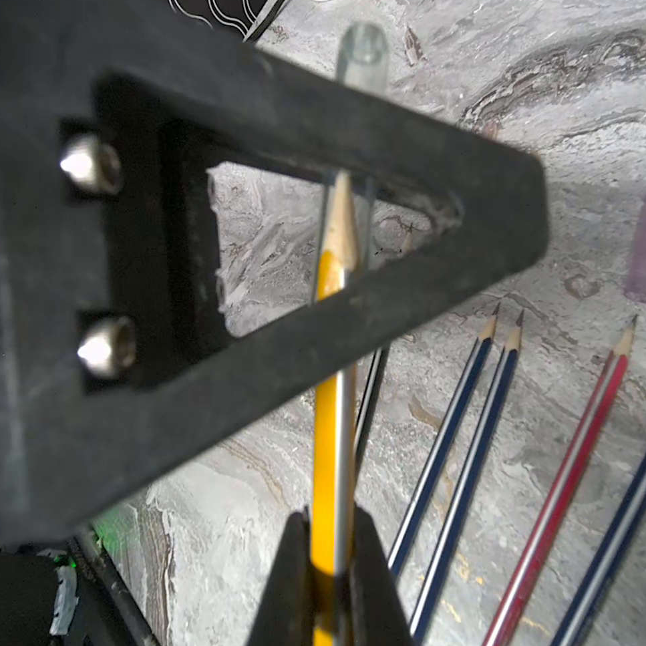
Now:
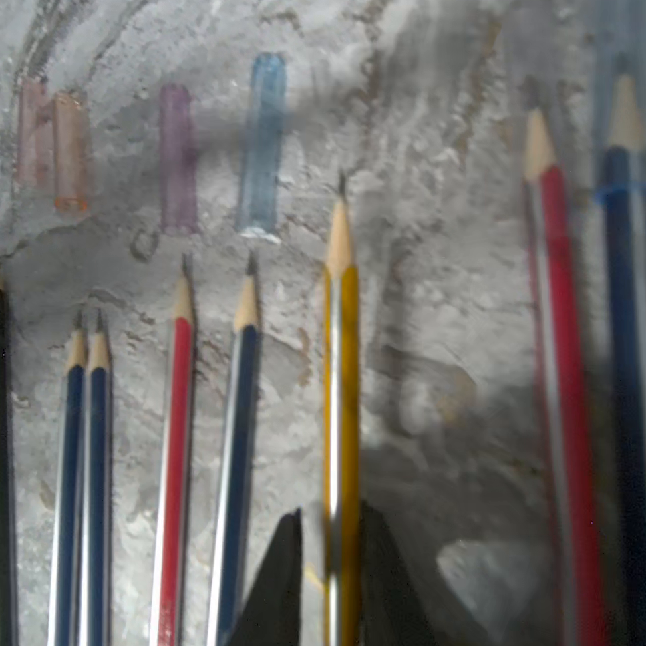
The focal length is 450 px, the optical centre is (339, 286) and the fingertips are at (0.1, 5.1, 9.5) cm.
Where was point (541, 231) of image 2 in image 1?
out of view
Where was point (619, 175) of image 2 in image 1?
out of view
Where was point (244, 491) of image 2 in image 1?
out of view
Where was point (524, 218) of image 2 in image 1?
out of view
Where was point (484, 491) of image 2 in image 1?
out of view
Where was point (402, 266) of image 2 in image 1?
out of view
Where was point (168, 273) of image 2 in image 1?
[602, 316]
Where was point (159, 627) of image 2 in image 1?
[532, 553]
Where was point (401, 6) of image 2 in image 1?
out of view
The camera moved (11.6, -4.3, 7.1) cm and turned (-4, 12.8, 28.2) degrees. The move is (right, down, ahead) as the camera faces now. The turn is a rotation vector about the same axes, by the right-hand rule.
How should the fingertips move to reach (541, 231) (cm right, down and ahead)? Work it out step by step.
Match in image 1: out of view, so can't triangulate
Depth by eye ≈ 8.6 cm
Right of the camera = (x - centre x) · depth / focal length = (541 - 339) · 8.6 / 450 = 3.9 cm
Down from the camera = (y - centre y) · depth / focal length = (231 - 286) · 8.6 / 450 = -1.1 cm
From the fingertips = (right, down, depth) - fingertips = (3.9, -1.1, 8.6) - (0.1, 5.1, 9.5) = (3.8, -6.2, -0.9) cm
Would the fingertips close on that exact spot? no
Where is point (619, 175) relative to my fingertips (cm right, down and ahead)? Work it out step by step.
Match in image 1: out of view, so can't triangulate
Depth by eye ≈ 8.1 cm
Right of the camera = (x - centre x) · depth / focal length = (619 - 339) · 8.1 / 450 = 5.0 cm
Down from the camera = (y - centre y) · depth / focal length = (175 - 286) · 8.1 / 450 = -2.0 cm
From the fingertips = (right, down, depth) - fingertips = (5.0, -2.0, 8.1) - (0.1, 5.1, 9.5) = (4.9, -7.1, -1.4) cm
Would the fingertips close on that exact spot? no
